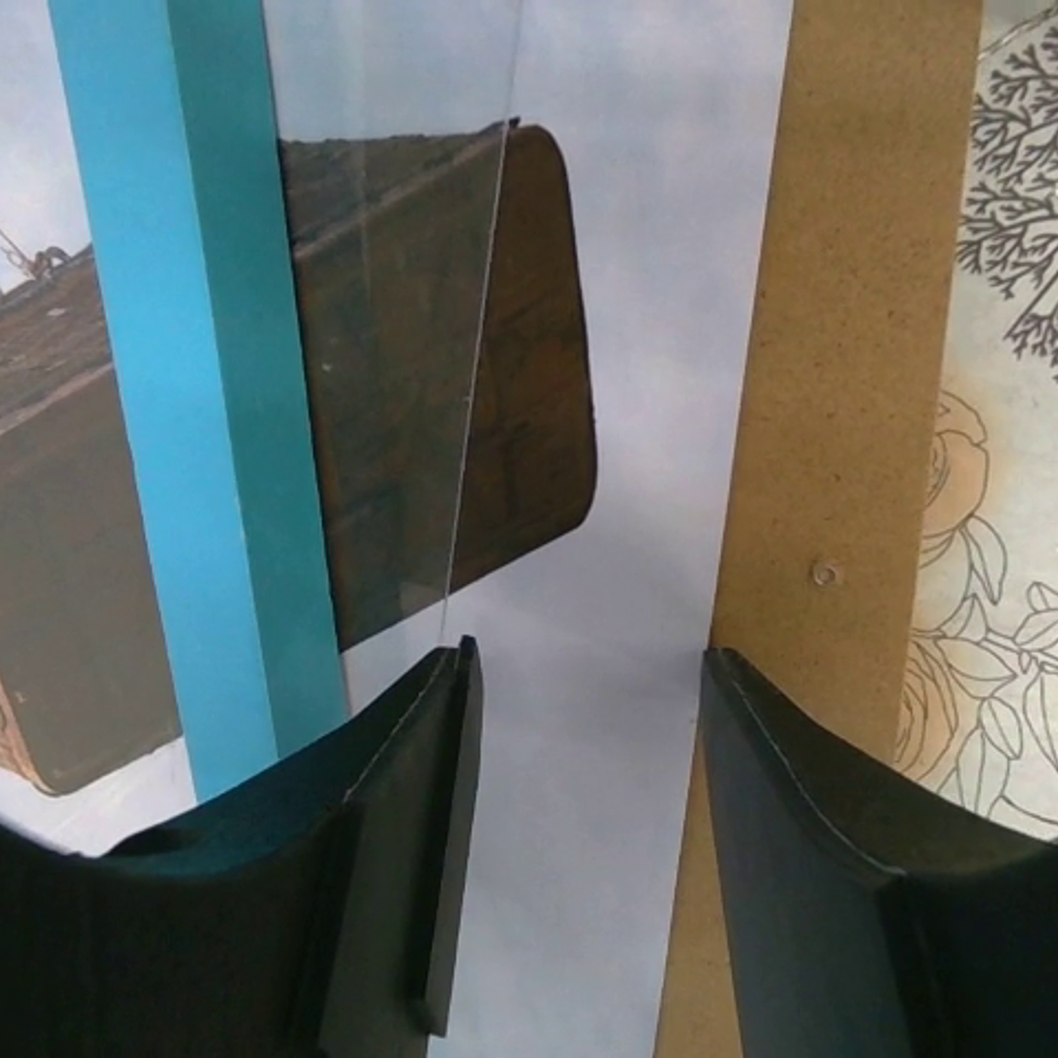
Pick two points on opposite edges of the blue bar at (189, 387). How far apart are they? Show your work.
Actual size ≈ 2.8 cm
Opposite edges: (121, 400), (303, 368)
Size in the image = sqrt((303 - 121)^2 + (400 - 368)^2) = 185 px
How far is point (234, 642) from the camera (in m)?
0.156
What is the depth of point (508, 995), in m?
0.191
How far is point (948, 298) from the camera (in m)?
0.127
